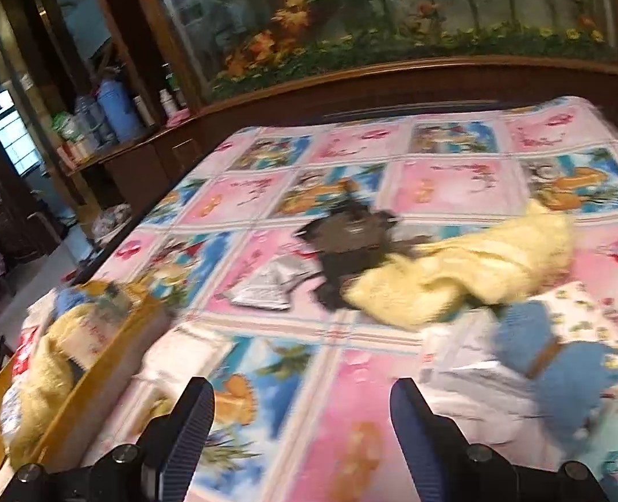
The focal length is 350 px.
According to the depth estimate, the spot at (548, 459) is 135 mm from the camera.
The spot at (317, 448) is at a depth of 186 mm.
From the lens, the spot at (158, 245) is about 458 mm away.
